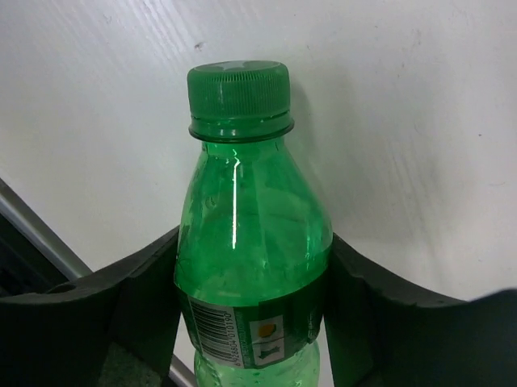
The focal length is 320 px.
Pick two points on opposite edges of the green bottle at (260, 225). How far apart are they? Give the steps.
Physical span ≈ 5.3 cm
Endpoints: (181, 220), (331, 230)
Span in pixels = sqrt((331 - 181)^2 + (230 - 220)^2) = 150 px
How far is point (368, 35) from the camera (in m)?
0.106
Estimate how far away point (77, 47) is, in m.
0.124
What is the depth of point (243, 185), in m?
0.095
